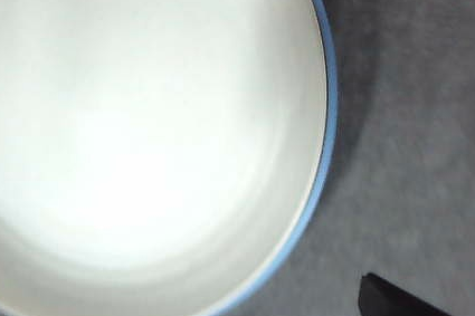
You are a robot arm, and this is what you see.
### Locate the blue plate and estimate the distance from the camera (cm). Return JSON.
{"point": [322, 117], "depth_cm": 18.1}

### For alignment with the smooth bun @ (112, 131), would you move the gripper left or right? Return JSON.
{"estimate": null}

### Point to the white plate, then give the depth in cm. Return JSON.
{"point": [93, 117], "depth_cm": 23.7}

